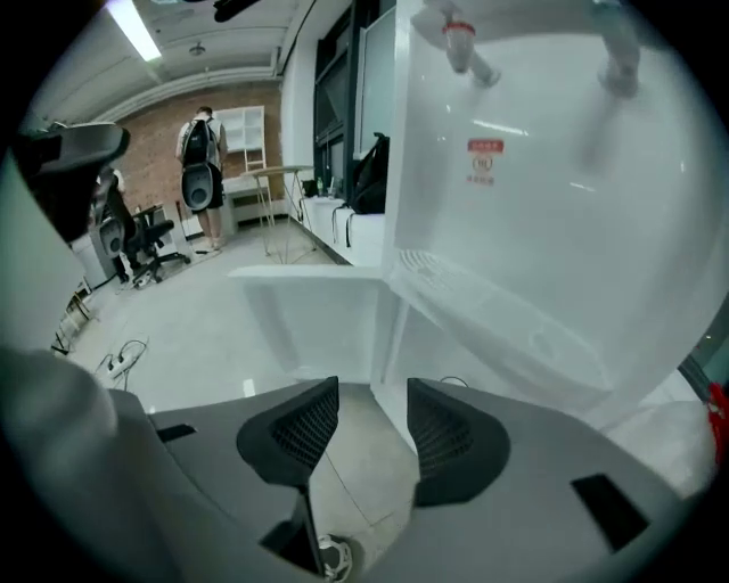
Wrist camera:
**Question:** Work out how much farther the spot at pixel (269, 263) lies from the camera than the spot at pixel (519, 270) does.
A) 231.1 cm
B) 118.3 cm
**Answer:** B

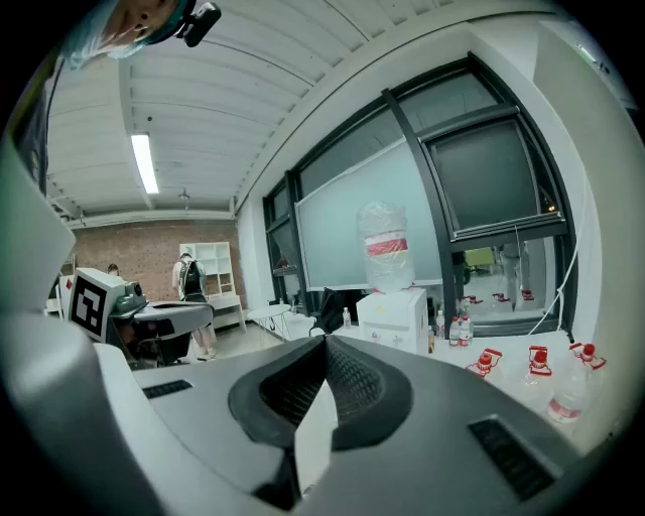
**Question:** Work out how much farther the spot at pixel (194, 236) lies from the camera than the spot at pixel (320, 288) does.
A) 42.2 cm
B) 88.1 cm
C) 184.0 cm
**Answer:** B

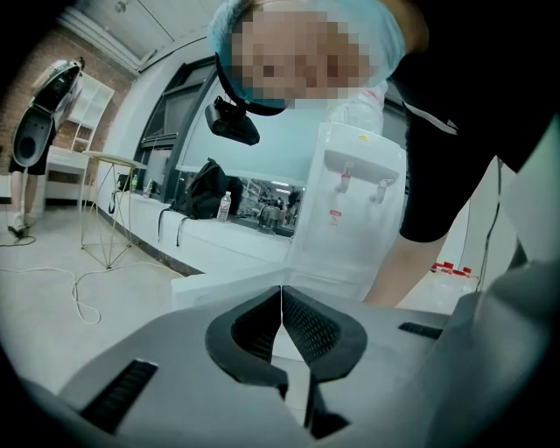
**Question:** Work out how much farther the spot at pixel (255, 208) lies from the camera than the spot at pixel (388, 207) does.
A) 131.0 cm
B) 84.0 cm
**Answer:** B

